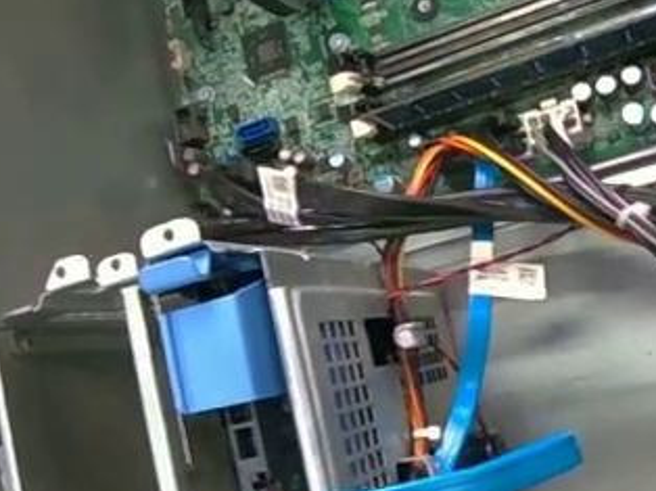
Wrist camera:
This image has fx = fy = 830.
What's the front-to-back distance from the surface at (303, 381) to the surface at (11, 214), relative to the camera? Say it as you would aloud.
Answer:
four centimetres
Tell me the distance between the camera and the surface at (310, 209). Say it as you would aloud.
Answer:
twenty-eight centimetres
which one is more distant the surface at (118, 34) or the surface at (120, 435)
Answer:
the surface at (118, 34)
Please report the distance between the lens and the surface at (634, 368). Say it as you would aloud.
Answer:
thirty-one centimetres
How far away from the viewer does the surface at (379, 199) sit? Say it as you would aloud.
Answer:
twenty-seven centimetres
